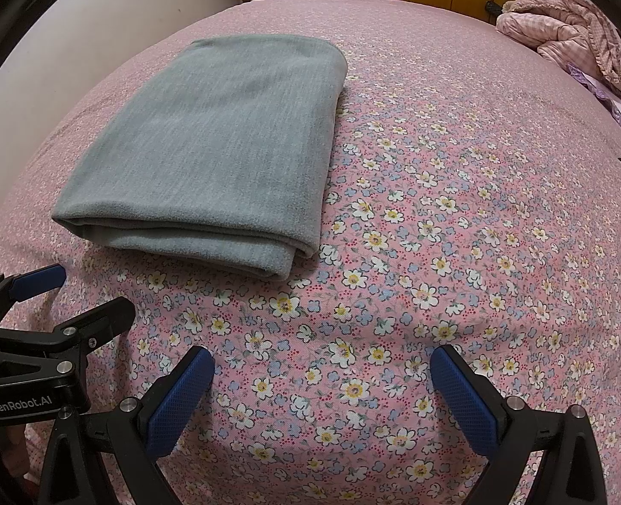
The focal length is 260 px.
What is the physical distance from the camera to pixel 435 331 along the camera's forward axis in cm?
9.9

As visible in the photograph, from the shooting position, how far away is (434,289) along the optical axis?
106 millimetres

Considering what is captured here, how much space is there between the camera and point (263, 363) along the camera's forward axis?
10.1 cm

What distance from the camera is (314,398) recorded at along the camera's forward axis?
9.2 cm

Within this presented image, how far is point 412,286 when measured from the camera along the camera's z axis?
10.8 cm

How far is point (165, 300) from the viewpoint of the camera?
11.7 centimetres

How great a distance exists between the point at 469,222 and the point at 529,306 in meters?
0.056

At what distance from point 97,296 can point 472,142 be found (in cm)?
27.8

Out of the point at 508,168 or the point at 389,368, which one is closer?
the point at 389,368

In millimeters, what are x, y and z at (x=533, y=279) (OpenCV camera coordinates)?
(118, 12, 102)

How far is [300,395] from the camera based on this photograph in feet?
0.307

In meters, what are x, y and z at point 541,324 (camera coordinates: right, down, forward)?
(0.117, 0.034, 0.091)

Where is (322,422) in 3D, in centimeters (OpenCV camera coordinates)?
(0.4, 6.6, 8.7)

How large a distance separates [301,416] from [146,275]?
10.8 centimetres

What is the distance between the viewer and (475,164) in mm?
144

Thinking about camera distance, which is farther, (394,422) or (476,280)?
(476,280)

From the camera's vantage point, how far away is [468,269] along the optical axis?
10.8cm

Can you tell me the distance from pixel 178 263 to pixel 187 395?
0.241 ft

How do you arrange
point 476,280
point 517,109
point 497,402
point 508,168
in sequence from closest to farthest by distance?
1. point 497,402
2. point 476,280
3. point 508,168
4. point 517,109

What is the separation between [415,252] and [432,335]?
0.039 m

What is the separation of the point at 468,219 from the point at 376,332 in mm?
80

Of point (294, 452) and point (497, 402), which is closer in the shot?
point (497, 402)

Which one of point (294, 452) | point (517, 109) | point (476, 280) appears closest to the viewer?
point (294, 452)
